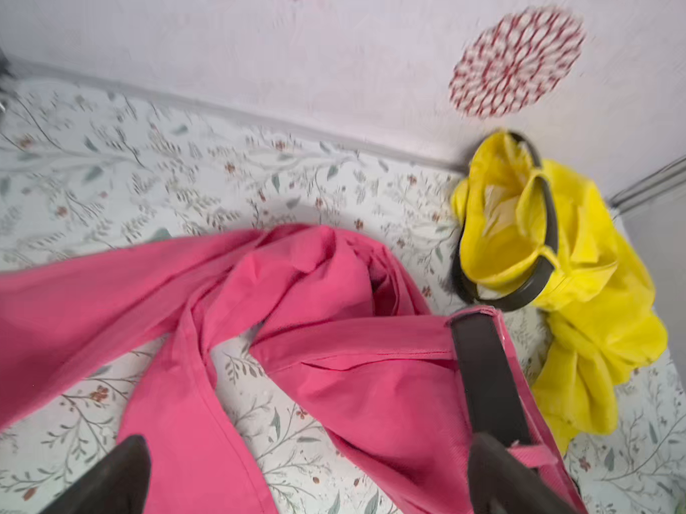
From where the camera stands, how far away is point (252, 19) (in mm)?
431

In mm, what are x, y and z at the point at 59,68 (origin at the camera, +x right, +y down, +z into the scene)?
(-418, -261, 462)

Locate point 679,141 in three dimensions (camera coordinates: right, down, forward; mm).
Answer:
(614, -198, 679)

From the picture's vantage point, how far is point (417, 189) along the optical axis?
0.584m

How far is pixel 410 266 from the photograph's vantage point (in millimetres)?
522

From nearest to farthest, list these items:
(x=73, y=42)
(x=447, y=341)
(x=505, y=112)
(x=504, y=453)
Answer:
(x=504, y=453) < (x=447, y=341) < (x=73, y=42) < (x=505, y=112)

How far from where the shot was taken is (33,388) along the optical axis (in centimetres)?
30.4

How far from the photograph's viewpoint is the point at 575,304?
53.6cm

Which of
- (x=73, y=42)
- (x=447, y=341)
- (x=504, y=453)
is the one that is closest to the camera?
(x=504, y=453)

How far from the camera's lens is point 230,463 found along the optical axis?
1.099 ft

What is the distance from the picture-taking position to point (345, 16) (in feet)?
1.438

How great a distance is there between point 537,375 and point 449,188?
0.309 meters

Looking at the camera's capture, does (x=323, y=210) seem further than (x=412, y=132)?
No

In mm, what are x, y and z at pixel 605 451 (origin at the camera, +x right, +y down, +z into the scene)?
(374, 263, 516)

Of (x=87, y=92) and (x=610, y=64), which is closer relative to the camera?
(x=87, y=92)

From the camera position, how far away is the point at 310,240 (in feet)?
1.269

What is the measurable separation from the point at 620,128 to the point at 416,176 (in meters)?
0.378

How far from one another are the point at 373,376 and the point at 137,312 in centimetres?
26.1

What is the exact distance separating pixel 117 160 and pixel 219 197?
0.461 ft

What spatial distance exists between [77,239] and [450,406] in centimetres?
43.6

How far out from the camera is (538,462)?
0.679 ft

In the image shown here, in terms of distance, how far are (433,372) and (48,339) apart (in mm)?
382

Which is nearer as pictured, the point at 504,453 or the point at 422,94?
the point at 504,453
